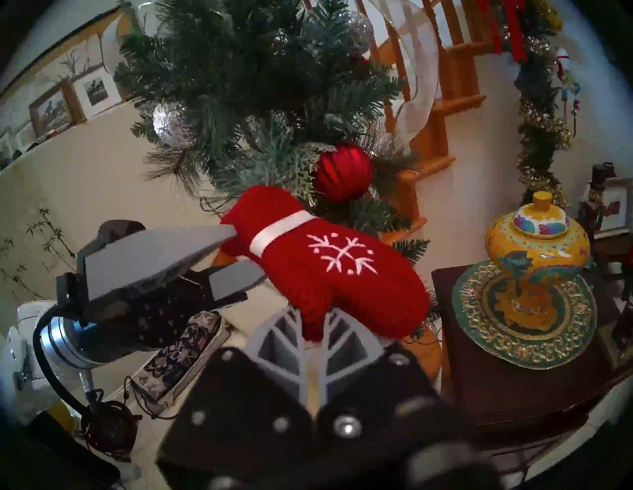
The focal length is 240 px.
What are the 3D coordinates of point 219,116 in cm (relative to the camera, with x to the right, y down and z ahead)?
(-10.0, -13.7, 24.7)

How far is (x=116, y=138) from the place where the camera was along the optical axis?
3.790 ft

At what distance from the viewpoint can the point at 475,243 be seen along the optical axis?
1.044 m

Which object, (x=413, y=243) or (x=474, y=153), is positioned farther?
(x=474, y=153)

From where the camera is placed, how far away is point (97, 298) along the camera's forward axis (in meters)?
0.104

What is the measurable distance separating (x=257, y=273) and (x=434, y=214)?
3.038 ft

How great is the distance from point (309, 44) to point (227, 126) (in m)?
0.126

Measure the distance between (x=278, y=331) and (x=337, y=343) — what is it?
2.1 centimetres

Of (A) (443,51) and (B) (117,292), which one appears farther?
(A) (443,51)

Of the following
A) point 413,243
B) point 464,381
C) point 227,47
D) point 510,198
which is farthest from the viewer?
point 510,198

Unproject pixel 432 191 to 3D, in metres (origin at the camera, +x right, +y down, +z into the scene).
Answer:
(0.469, -0.200, 0.905)

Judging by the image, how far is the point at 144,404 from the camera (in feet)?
3.810

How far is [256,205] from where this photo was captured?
13.2 cm

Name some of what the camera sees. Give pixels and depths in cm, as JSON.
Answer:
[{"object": "red mitten", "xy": [328, 267], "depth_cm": 10.4}]

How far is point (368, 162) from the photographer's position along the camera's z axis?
28.2 cm

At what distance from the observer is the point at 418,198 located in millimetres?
906

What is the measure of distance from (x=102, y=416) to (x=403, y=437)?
5.470ft

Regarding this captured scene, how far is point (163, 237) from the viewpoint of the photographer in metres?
0.113
